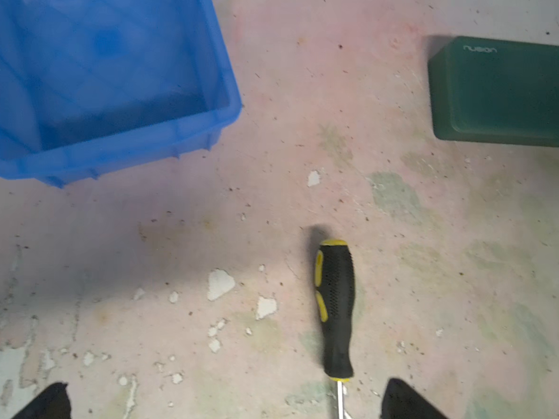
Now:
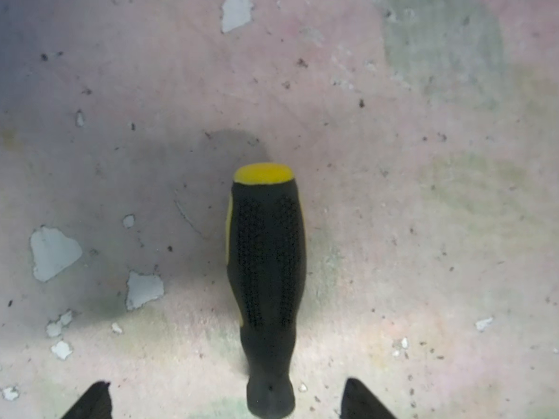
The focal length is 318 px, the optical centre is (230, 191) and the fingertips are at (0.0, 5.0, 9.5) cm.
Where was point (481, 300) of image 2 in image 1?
[435, 318]
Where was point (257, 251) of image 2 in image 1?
[334, 276]
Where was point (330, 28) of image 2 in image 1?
[351, 188]
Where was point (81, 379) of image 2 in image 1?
[224, 367]
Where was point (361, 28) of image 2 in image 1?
[363, 189]
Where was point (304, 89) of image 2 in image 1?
[342, 211]
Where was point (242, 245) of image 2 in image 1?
[327, 275]
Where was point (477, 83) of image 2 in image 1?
[412, 214]
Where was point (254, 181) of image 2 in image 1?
[332, 244]
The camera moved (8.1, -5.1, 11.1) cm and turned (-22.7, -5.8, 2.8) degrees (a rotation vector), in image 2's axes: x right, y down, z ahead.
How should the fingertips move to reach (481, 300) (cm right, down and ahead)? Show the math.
Same point in image 1: (435, 318)
Lens distortion: small
Corrected for the turn = (435, 318) rotated by (22.7, 5.8, -2.8) degrees = (470, 179)
Parallax in y = 179 - 300 = -121 px
Pixels from centre = 179 - 191 = -12 px
Depth = (focal length * move down - pixels from centre * move ahead) / parallax = (318 * (-5.1) - (-12) * 11.1) / (-121) = (-1621.8 - (-133.2)) / (-121) = -1488.6 / (-121) = 12.3 cm
Right of the camera ~ 9.8 cm
Down from the camera ~ 3.9 cm
Offset = (right, down, depth) - fingertips = (9.8, 3.9, 12.3) - (0.0, 5.0, 9.5) = (9.8, -1.1, 2.8) cm
If I closed now, would that point be between the fingertips? no
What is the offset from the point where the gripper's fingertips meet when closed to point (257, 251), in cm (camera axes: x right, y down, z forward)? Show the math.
Same point in image 1: (334, 276)
Lens distortion: small
Corrected for the turn = (334, 276) rotated by (22.7, 5.8, -2.8) degrees = (369, 142)
Parallax in x = 369 - 257 = 112 px
Pixels from centre = 369 - 230 = 139 px
Depth = (focal length * move right - pixels from centre * move ahead) / parallax = (318 * 8.1 - 139 * 11.1) / 112 = (2575.8 - 1542.9) / 112 = 1032.9 / 112 = 9.2 cm
Right of the camera ~ 0.8 cm
Down from the camera ~ 1.6 cm
Offset = (right, down, depth) - fingertips = (0.8, 1.6, 9.2) - (0.0, 5.0, 9.5) = (0.8, -3.4, -0.3) cm
If I closed now, would that point be between the fingertips? no
